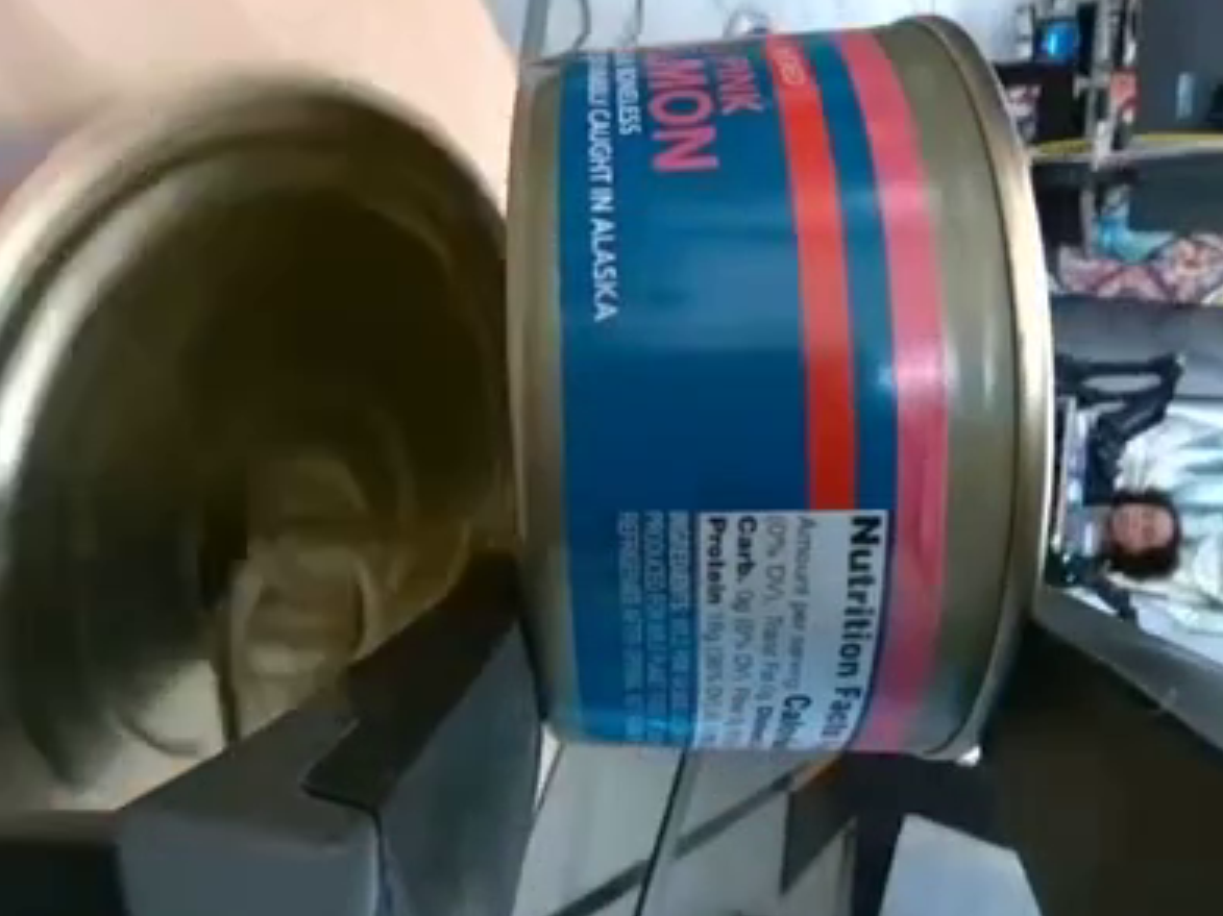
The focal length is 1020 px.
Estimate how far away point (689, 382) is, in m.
0.085
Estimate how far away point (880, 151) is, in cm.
8.8
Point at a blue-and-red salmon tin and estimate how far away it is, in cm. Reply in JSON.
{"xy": [777, 373], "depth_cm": 8.5}
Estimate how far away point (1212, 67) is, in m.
2.517
